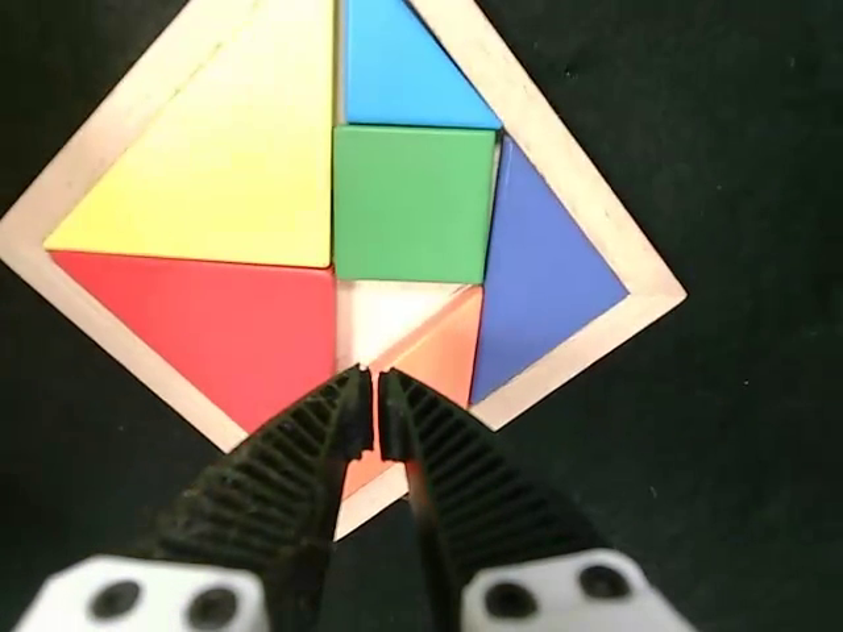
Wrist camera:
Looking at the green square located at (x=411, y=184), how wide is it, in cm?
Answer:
The breadth of the green square located at (x=411, y=184) is about 3.6 cm.
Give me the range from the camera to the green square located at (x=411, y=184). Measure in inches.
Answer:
The green square located at (x=411, y=184) sits 5.3 in from the camera.
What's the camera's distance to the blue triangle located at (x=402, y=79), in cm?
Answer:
The blue triangle located at (x=402, y=79) has a depth from the camera of 13.0 cm.
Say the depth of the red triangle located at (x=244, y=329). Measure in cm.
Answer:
From the lens, the red triangle located at (x=244, y=329) is about 15.2 cm away.
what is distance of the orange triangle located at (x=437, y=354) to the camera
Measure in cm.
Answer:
Relative to the camera, the orange triangle located at (x=437, y=354) sits at a depth of 15.1 cm.
